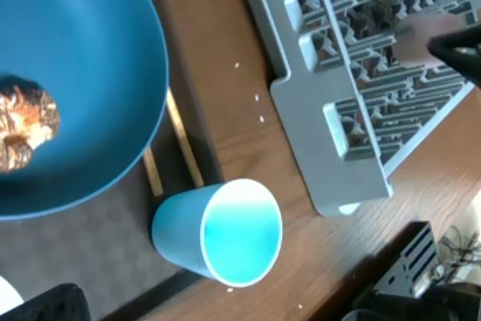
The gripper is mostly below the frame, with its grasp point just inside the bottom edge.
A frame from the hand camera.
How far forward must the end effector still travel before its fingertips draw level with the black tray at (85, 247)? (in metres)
0.184

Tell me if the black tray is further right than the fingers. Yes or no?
No.

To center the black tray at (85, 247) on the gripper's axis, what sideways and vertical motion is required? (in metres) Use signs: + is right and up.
[-0.158, -0.130]

